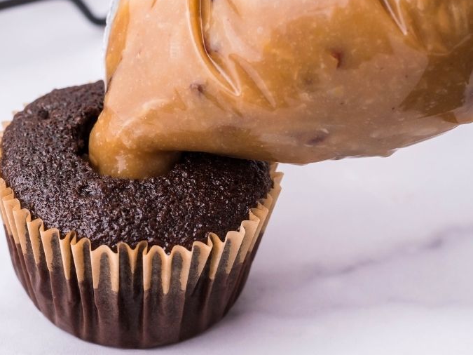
how far away is the brown paper liner at column 128, row 274 from the cupcake at column 125, row 229
(in centimeters) 1.2 cm
Measure longest side of the chocolate cake top at column 112, row 199. (in centimeters) 6.0 cm
